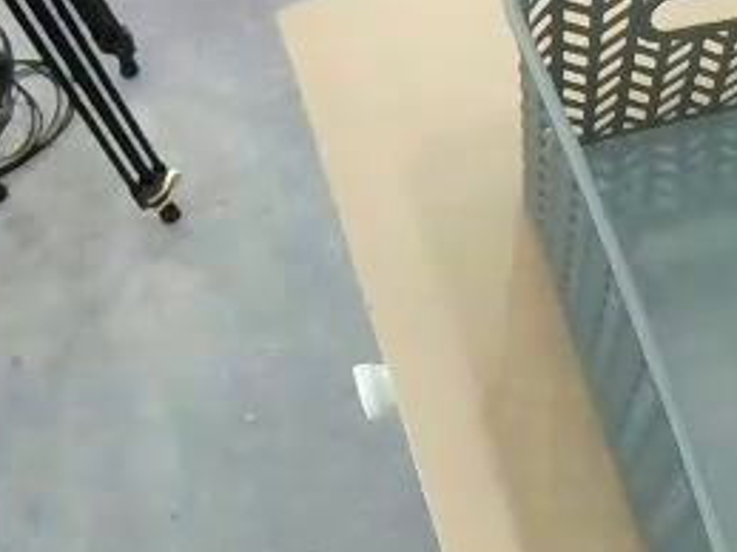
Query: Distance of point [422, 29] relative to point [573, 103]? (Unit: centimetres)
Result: 10.9 cm
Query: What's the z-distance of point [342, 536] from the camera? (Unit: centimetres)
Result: 128.6 cm
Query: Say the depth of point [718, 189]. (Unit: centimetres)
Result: 46.0 cm
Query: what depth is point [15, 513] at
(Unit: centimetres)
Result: 134.6 cm
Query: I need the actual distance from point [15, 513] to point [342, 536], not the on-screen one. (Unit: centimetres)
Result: 46.4 cm
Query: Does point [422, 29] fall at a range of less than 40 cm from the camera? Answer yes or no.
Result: no
